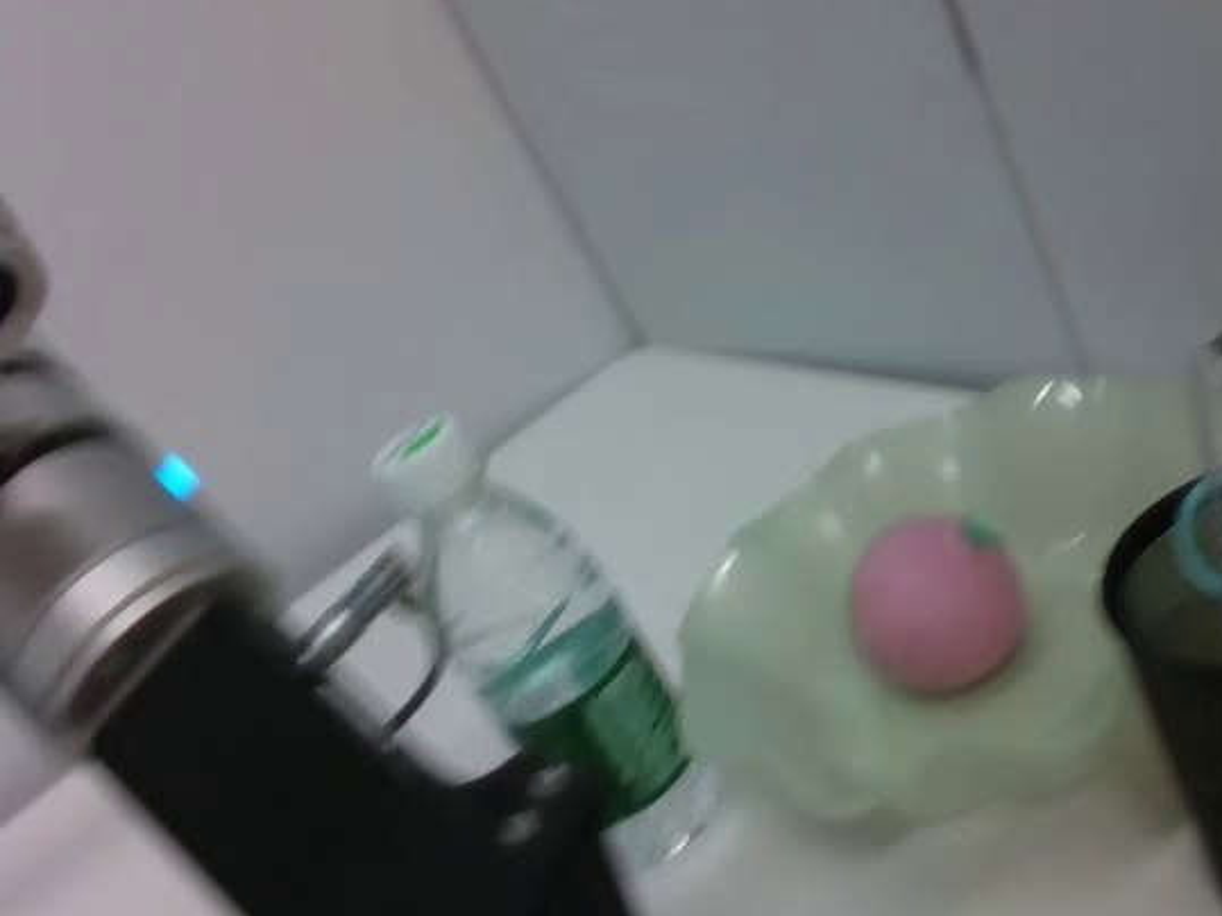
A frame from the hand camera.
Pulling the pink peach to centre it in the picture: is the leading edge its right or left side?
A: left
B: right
A
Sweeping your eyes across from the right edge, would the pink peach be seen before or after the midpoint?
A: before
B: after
A
